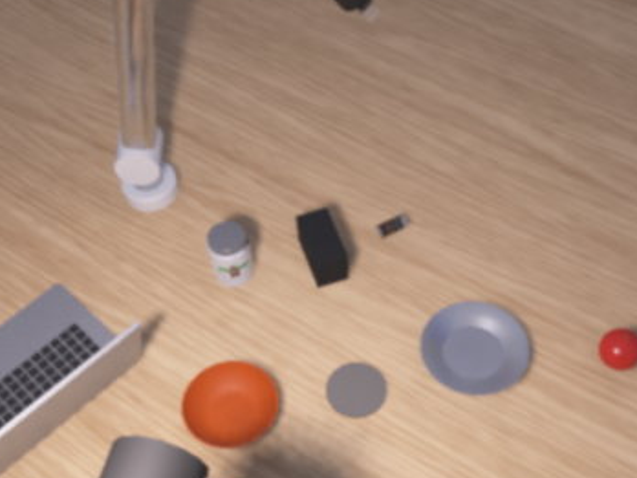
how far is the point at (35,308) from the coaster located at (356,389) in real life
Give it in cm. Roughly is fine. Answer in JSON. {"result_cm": 56}
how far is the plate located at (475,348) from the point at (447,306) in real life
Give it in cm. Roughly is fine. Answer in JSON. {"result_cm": 8}
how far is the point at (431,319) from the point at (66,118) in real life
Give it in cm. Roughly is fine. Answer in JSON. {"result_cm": 85}
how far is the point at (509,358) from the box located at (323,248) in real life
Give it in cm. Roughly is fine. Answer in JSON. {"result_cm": 35}
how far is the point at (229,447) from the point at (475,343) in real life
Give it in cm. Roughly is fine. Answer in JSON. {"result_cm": 43}
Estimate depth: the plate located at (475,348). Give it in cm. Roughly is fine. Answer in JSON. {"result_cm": 139}
